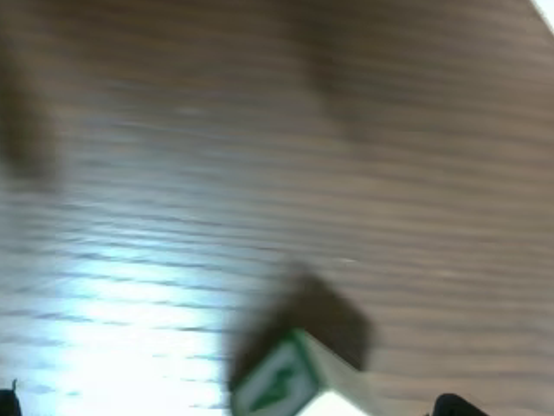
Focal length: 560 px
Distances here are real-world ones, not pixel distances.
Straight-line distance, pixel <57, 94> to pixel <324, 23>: 62 mm.
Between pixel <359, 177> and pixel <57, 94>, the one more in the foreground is pixel <57, 94>.
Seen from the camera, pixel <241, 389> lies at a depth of 155 mm.
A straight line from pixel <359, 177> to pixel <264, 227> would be 27 mm long.
